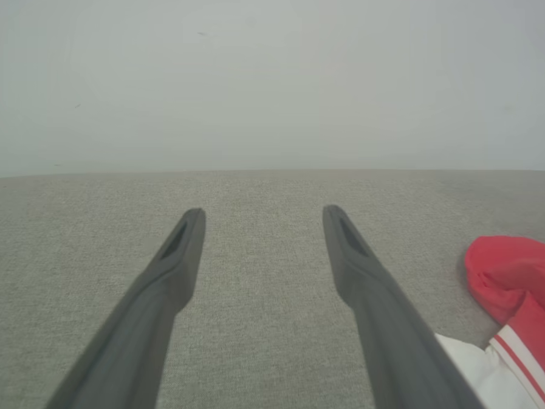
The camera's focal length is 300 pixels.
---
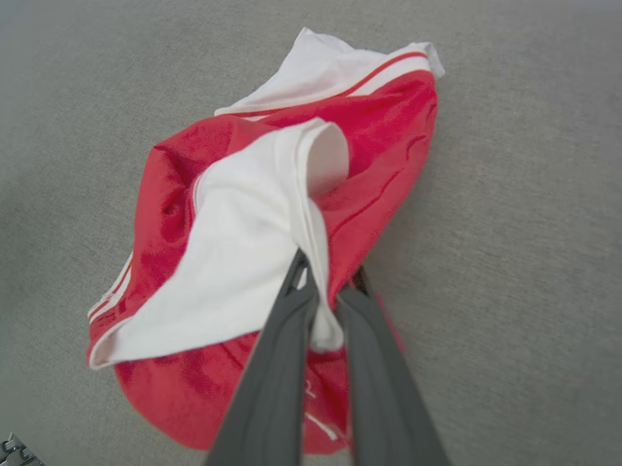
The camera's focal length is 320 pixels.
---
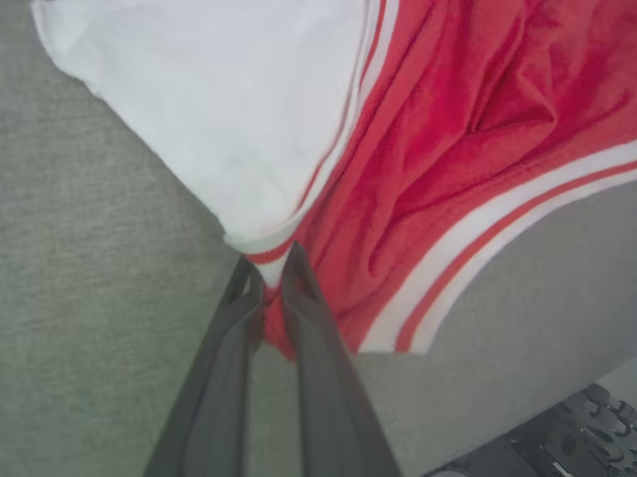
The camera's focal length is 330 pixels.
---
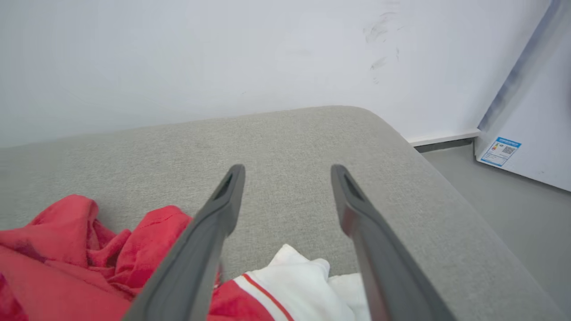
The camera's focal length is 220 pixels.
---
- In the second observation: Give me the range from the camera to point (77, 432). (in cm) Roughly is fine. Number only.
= 22
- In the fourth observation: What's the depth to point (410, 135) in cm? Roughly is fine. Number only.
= 80
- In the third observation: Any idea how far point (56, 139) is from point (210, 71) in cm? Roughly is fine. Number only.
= 6
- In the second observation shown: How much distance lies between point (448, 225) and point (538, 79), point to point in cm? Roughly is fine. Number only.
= 13
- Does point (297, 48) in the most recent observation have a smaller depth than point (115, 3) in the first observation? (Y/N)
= N.
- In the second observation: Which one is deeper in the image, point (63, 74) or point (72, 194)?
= point (63, 74)
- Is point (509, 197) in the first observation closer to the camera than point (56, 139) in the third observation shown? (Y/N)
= N.
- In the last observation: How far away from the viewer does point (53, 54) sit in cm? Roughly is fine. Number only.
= 43
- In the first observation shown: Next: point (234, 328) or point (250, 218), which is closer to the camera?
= point (234, 328)
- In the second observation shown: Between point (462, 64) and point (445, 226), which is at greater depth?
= point (462, 64)
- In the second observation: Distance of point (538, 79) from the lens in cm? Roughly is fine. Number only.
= 21
